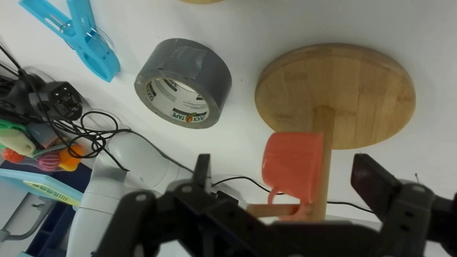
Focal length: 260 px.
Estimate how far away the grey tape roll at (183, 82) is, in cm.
26.9
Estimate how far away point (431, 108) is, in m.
0.26
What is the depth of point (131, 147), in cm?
49.5
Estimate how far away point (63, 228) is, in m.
0.92
